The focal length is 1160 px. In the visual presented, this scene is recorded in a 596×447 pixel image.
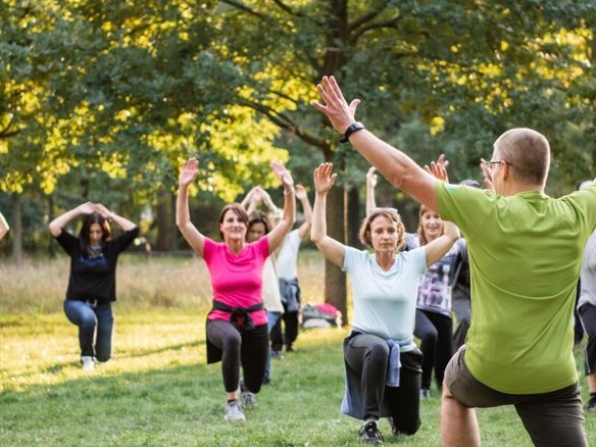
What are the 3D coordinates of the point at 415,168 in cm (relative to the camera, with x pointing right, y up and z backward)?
(50, 23, -490)

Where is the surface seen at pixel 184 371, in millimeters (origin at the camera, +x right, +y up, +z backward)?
(-1386, -1812, -14261)

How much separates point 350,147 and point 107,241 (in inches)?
186

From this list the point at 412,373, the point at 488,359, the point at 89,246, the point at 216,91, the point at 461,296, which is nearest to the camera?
the point at 488,359

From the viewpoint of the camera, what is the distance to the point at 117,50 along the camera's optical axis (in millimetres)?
17906

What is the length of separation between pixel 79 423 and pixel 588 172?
1148 centimetres

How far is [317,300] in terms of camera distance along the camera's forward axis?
24.4m

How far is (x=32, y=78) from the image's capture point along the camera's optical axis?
18.3 meters

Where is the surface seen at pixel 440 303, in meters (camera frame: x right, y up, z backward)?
(1.38, -0.78, -11.26)

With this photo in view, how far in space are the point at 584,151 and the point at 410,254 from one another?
1811cm

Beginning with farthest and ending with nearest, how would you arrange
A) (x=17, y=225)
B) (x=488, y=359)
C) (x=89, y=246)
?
(x=17, y=225)
(x=89, y=246)
(x=488, y=359)

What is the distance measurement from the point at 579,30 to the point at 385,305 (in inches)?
413

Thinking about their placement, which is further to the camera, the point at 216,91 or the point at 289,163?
the point at 289,163

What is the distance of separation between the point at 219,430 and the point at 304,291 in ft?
52.4

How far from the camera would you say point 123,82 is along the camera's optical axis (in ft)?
58.5

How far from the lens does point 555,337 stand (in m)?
4.99

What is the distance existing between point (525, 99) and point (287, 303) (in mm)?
4982

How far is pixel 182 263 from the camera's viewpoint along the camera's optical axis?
36.9m

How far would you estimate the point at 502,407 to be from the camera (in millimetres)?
10924

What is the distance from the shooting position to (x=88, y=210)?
1199 cm

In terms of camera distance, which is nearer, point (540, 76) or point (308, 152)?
point (540, 76)

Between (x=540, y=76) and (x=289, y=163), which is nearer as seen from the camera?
(x=540, y=76)

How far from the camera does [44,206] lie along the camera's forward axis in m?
48.9
